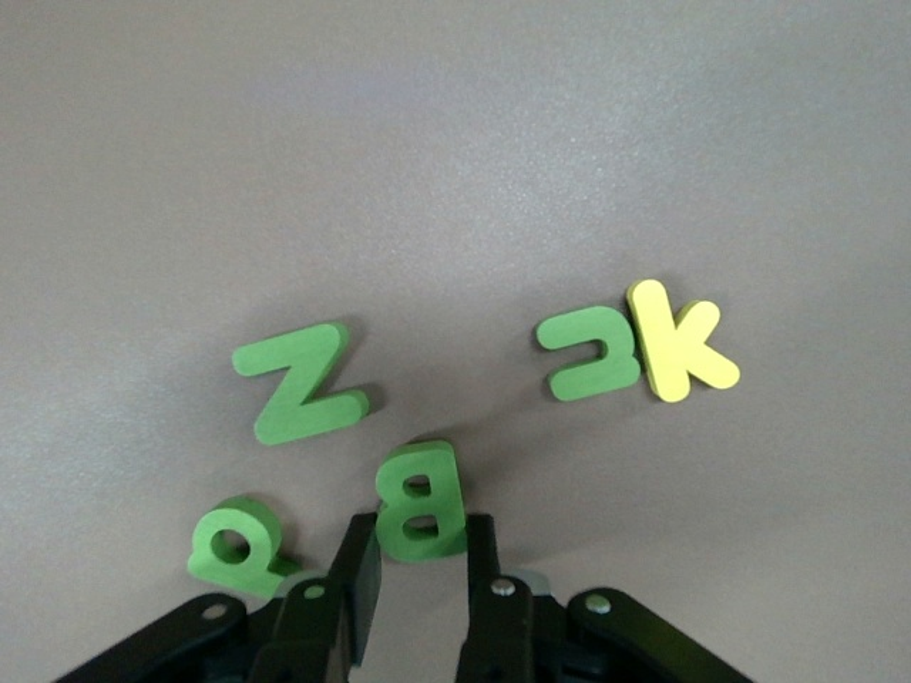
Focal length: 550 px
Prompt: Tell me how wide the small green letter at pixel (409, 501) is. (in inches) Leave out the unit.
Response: 0.9

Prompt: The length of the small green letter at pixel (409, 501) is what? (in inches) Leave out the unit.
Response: 1.3

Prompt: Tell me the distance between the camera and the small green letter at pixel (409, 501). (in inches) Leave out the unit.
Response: 5.9

